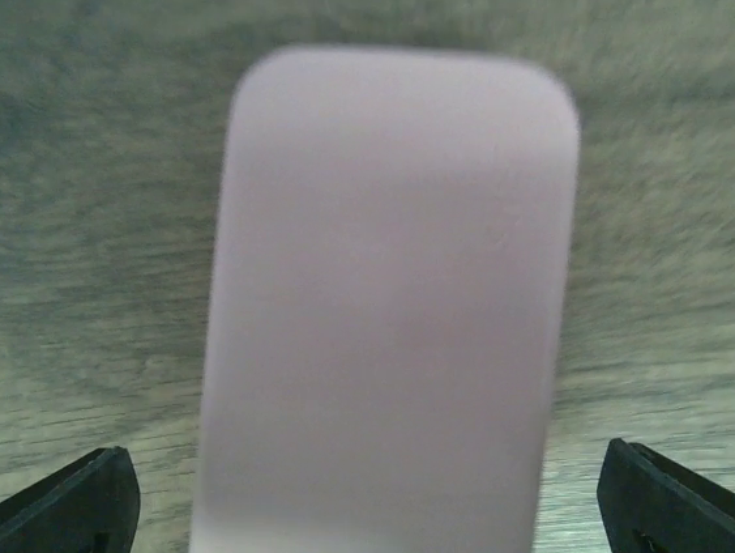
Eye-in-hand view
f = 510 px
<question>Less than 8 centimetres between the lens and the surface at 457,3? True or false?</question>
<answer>false</answer>
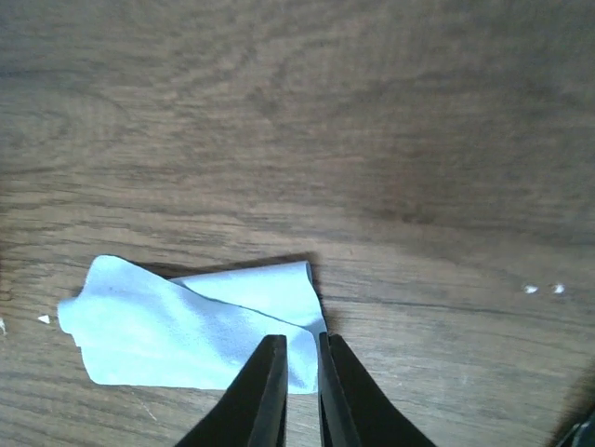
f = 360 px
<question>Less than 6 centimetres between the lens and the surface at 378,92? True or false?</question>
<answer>false</answer>
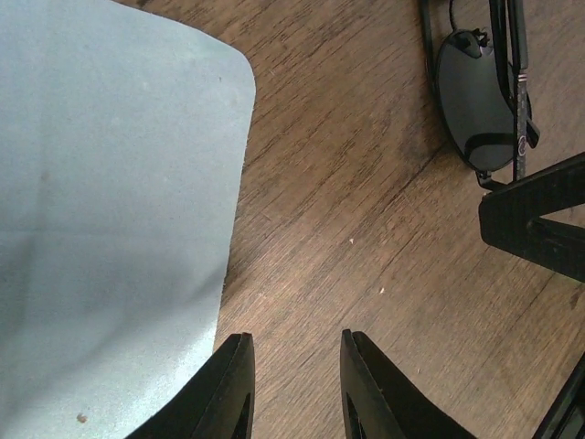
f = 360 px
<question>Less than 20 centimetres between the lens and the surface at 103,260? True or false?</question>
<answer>true</answer>
